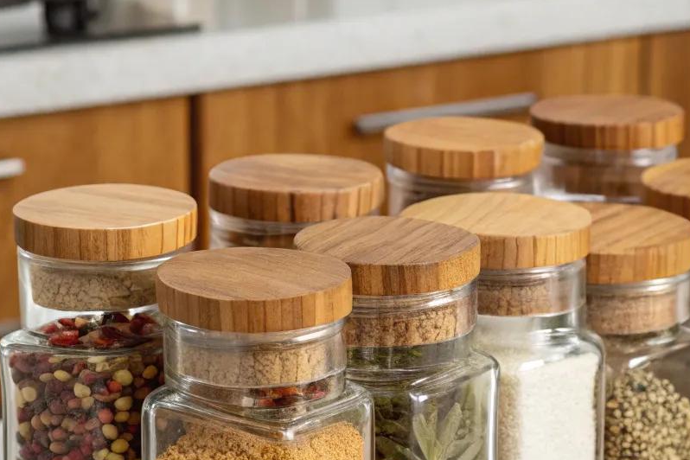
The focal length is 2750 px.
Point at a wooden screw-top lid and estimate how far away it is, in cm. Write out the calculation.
Location: (254, 290)
Edge pixels: (157, 287), (351, 290)
Span in the image = sqrt((351 - 157)**2 + (290 - 287)**2) = 194 px
Physical span ~ 4.5 cm
Depth = focal length * physical span / span in the image = 2750 * 4.5 / 194 = 63.8 cm
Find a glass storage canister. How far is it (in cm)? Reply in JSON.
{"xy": [83, 412], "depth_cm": 66.0}
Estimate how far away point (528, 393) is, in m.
0.69
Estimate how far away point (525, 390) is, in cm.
68.8
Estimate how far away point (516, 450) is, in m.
0.69
